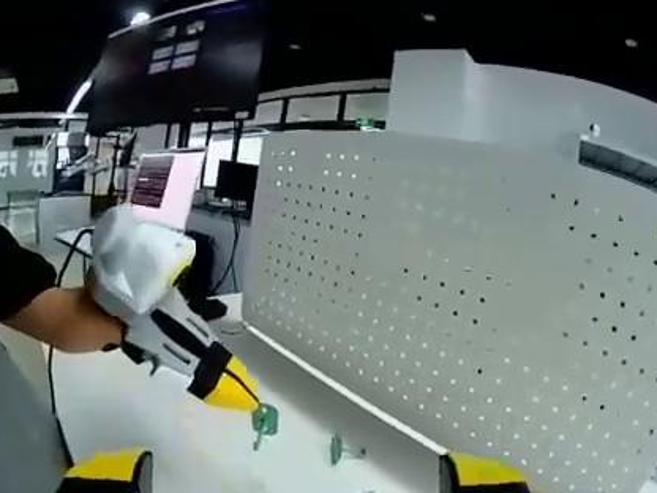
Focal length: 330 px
Question: In this picture, how far from the camera is pixel 327,343, in millimeters? Reply in plain English.
Answer: About 486 mm.

Question: Tell me the distance from the viewpoint to pixel 422,247. Give it in millimeters. Reply in plain English.
Answer: About 388 mm.

Question: Distance of pixel 525,79 from the lens, in millimeters? Reply in plain English.
Answer: It's 2269 mm away.

Question: How far off is pixel 119,482 from pixel 525,79, in millimeters? Reply in plain English.
Answer: approx 3232 mm

Question: Is pixel 447,54 nearer to the point the photo was taken from than pixel 171,226? Write 1 for yes and 0 for no.
Answer: 0

